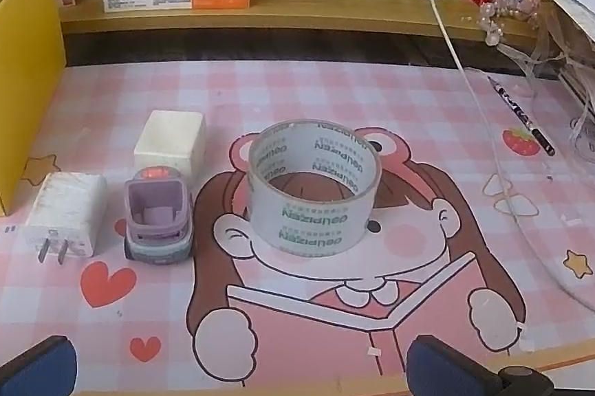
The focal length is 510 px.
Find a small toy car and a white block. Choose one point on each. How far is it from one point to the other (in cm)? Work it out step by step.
Small toy car: pixel (158, 199), depth ≈ 29.0 cm
White block: pixel (173, 137), depth ≈ 34.5 cm
Offset across the image ≈ 4.4 cm
Depth offset = 34.5 − 29.0 = 5.5 cm
Straight-line distance = √(offset across the image² + depth offset²) = √(4.4² + 5.5²) = 7.0 cm
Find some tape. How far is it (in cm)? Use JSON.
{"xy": [299, 227], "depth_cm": 29.5}
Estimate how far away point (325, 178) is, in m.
0.361
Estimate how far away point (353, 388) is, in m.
0.250
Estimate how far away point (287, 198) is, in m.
0.284
